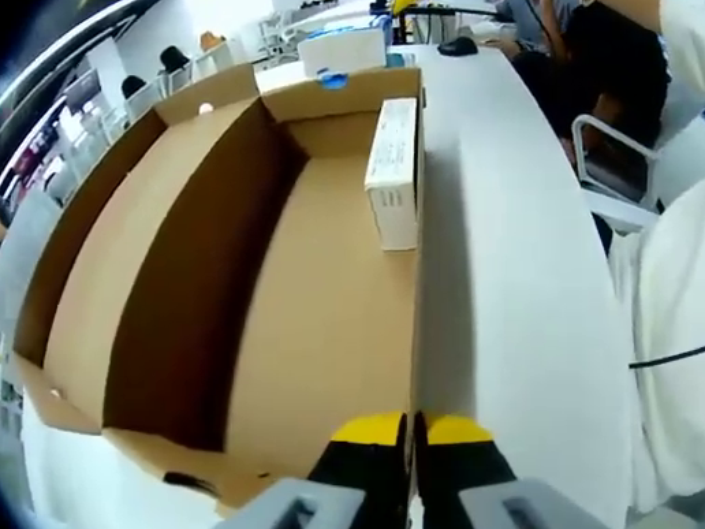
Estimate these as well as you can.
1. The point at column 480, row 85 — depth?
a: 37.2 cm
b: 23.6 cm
a
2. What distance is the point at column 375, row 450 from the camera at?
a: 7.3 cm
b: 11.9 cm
a
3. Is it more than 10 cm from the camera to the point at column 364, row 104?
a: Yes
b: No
a
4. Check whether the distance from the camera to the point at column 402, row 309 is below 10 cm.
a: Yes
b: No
b
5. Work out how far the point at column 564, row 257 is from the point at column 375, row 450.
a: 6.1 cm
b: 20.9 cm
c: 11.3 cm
b
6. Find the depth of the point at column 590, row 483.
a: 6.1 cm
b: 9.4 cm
b
